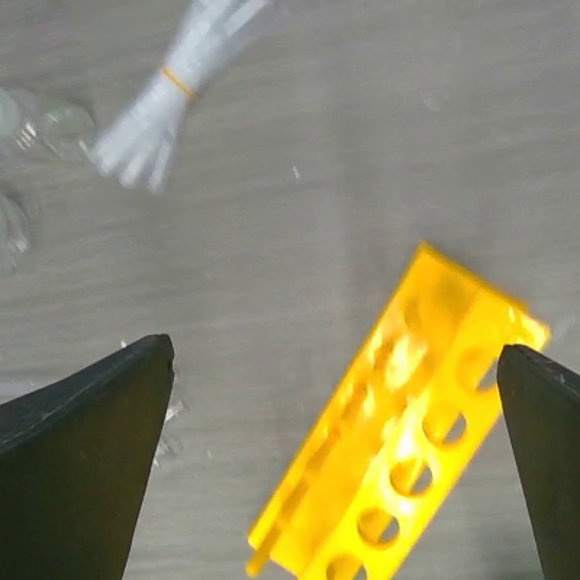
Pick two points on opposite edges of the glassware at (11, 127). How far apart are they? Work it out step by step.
Real size ≈ 3.9 cm
Edge pixels: (4, 152), (23, 90)
Size in pixels = sqrt((23 - 4)^2 + (152 - 90)^2) = 65 px
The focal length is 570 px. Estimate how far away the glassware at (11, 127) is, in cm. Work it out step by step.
Distance = focal length * real size / size in pixels = 570 * 3.9 / 65 = 34.2 cm
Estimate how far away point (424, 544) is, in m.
0.377
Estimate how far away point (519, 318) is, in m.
0.273
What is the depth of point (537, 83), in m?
0.345
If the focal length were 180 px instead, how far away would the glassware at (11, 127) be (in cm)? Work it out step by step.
Distance = focal length * real size / size in pixels = 180 * 3.9 / 65 = 10.8 cm
